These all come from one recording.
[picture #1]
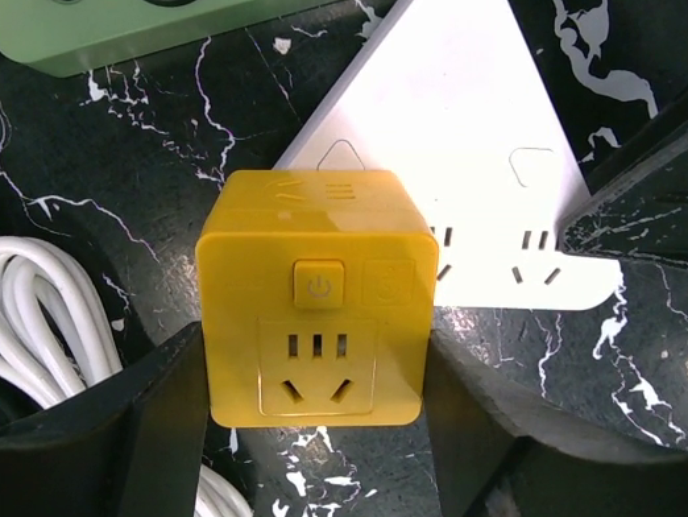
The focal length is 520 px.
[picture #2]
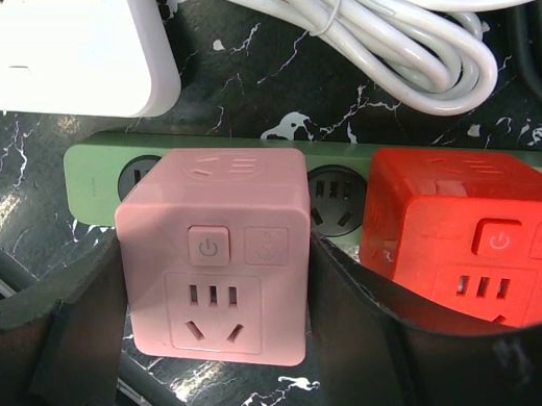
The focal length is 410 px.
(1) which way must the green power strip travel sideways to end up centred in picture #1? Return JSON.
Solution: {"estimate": "right"}
